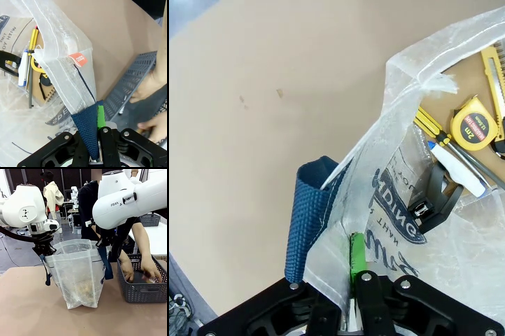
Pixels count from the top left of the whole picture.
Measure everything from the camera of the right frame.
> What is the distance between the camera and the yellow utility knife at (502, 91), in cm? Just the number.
27.7
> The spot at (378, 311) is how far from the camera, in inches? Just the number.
3.2
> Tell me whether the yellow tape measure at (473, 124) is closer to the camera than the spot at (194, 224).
Yes
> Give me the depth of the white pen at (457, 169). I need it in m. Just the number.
0.298
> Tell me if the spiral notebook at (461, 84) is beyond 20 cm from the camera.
Yes
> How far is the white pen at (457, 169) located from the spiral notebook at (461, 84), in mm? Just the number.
115
